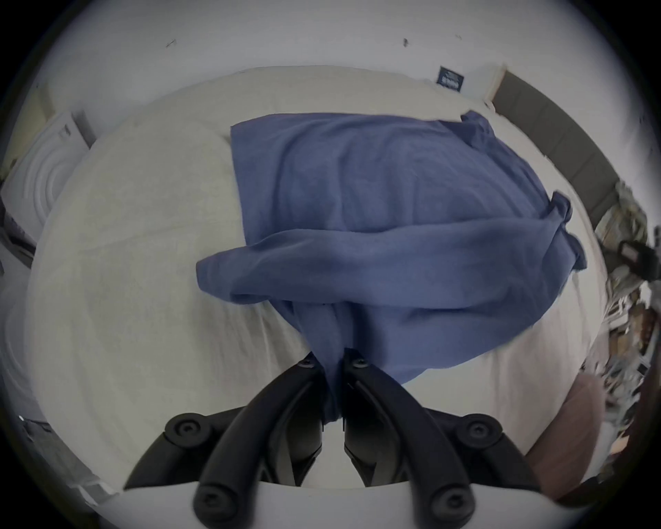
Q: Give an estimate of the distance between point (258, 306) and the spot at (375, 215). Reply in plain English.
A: Around 12.6 cm, point to point.
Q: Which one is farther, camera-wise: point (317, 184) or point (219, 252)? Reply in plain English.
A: Point (317, 184) is deeper.
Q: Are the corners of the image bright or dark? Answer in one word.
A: Dark
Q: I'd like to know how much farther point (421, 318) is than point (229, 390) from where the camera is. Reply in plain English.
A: 2.9 cm farther.
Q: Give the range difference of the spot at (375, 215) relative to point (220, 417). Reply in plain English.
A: It's 12.1 cm farther away.
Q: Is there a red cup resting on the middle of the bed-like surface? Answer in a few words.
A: No, there isn't one.
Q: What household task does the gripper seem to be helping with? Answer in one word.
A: Folding
